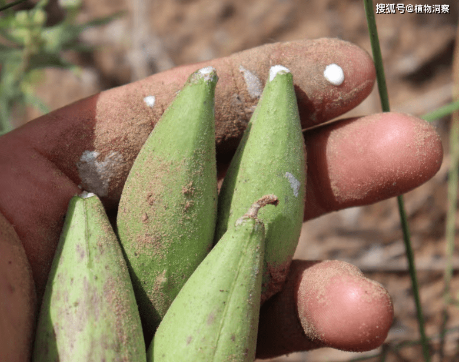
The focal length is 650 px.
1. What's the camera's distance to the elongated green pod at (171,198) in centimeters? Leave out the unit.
15
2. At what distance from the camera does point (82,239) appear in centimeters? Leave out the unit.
14
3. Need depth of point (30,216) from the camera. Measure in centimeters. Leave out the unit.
15
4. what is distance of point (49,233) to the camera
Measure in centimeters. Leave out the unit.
15
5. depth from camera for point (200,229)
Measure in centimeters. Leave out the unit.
15
